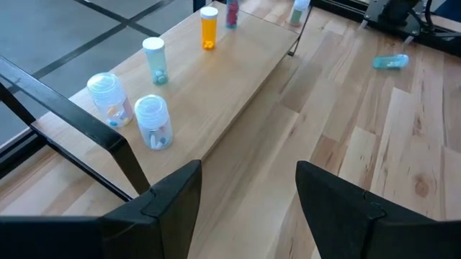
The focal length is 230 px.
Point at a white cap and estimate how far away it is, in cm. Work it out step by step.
Position in the image: (153, 43)
Endpoints: (142, 44), (164, 44)
Size in pixels = 164 − 142 = 22 px
True size ≈ 2.6 cm
Depth = focal length × true size ÷ size in pixels = 230 × 2.6 ÷ 22 = 27.2 cm
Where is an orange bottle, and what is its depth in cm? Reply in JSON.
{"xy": [209, 11], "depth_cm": 34.7}
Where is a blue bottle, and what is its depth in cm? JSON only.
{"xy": [385, 62], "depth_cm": 46.8}
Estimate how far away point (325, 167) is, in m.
0.33
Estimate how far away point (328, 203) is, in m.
0.08
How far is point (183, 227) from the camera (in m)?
0.08
